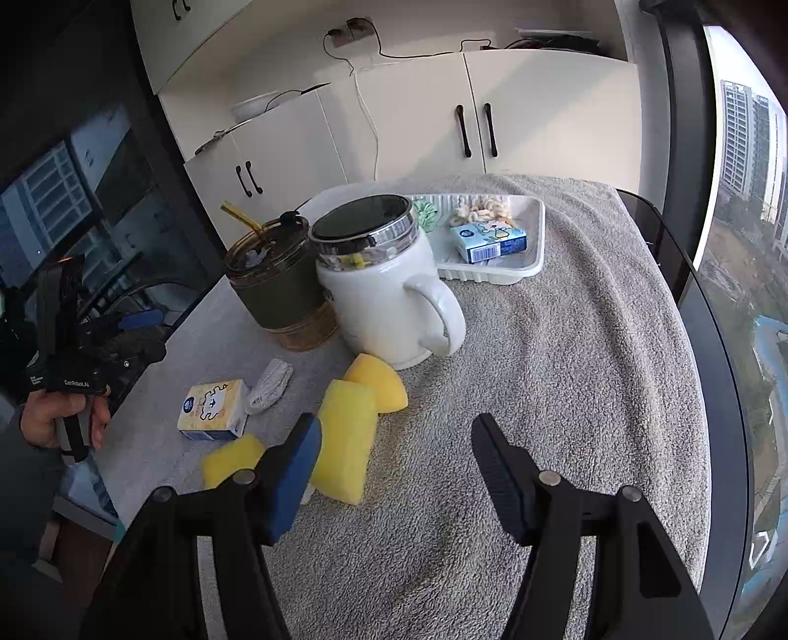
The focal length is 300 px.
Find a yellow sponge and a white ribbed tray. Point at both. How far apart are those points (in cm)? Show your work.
Yellow sponge: at (368, 369), depth ≈ 20.5 cm
White ribbed tray: at (507, 270), depth ≈ 25.0 cm
Difference across the image ≈ 14.5 cm
Depth difference = 25.0 - 20.5 = 4.5 cm
Distance = √(difference across the image² + depth difference²) = √(14.5² + 4.5²) = 15.2 cm
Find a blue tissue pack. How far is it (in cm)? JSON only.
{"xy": [480, 240], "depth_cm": 30.2}
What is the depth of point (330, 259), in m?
0.184
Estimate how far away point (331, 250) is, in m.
0.178
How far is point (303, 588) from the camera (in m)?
0.140
